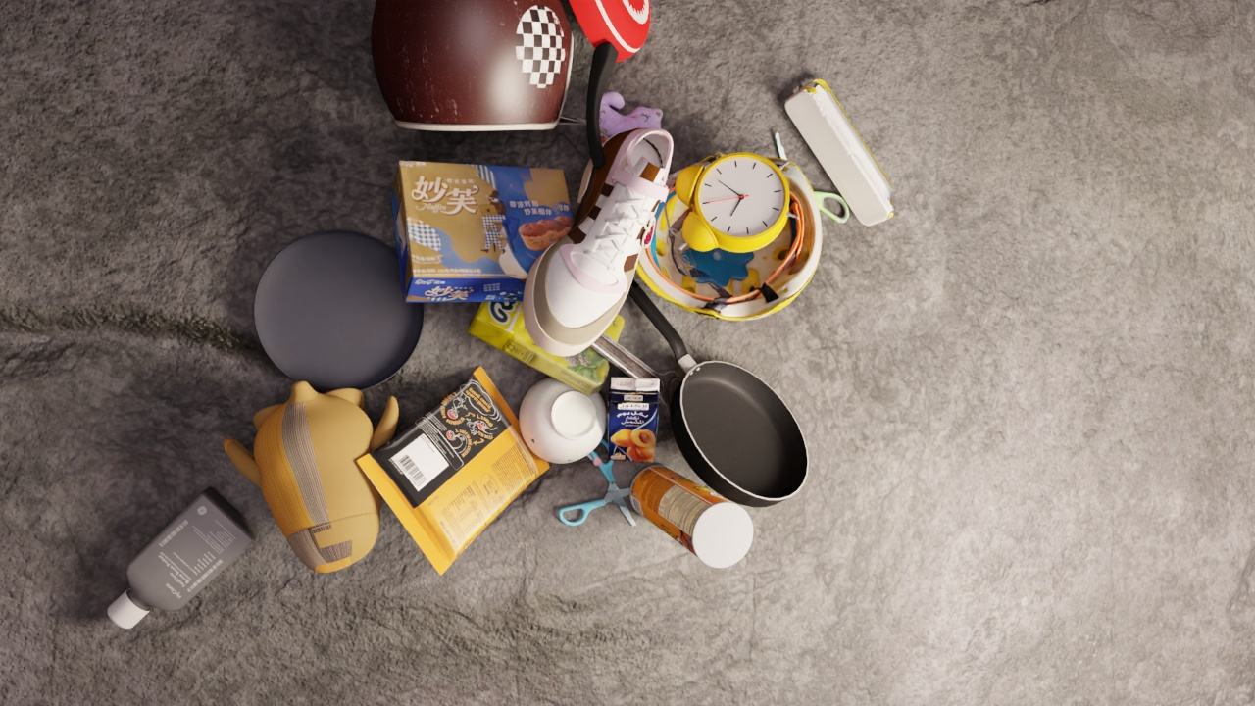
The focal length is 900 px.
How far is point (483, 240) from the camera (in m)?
1.034
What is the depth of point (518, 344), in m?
1.097
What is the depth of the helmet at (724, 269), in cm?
115.0
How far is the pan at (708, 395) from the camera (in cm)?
116.5
